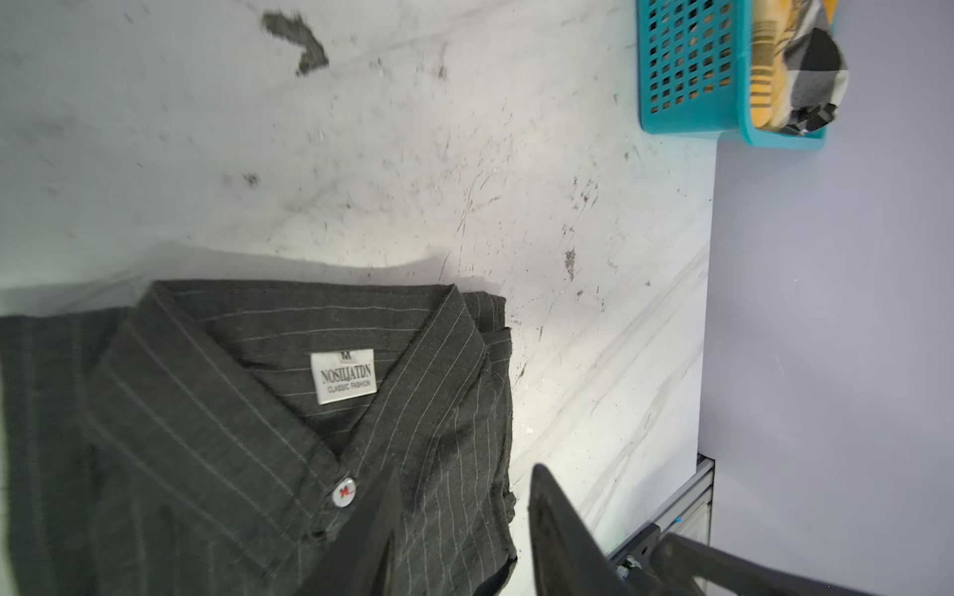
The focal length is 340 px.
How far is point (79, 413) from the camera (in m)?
0.120
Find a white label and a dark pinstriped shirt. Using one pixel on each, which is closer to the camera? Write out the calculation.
White label: pixel (343, 371), depth ≈ 16.7 cm
Dark pinstriped shirt: pixel (180, 454), depth ≈ 12.6 cm
Depths: 12.6 < 16.7
Closer to the camera: dark pinstriped shirt
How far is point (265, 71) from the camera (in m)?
0.167
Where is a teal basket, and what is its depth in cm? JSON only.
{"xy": [693, 36], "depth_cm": 30.3}
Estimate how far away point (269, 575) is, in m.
0.147
